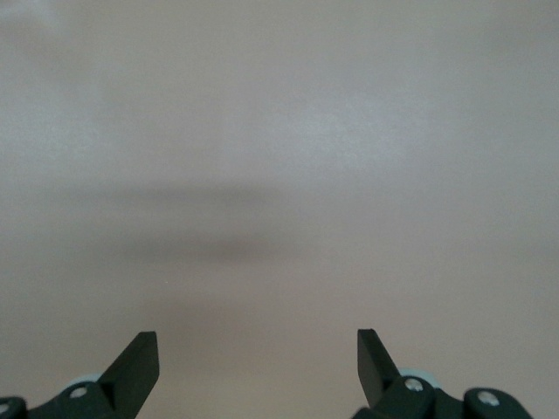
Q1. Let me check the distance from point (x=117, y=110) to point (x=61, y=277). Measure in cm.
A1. 31.5

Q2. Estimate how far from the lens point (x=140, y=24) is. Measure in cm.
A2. 54.0

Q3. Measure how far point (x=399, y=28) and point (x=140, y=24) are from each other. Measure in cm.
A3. 41.7

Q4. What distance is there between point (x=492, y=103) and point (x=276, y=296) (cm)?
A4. 48.9

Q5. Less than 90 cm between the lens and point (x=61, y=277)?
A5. yes

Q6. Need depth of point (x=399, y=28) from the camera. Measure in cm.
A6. 53.5

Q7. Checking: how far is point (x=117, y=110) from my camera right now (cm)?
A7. 56.1

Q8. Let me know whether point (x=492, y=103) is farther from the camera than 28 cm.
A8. yes

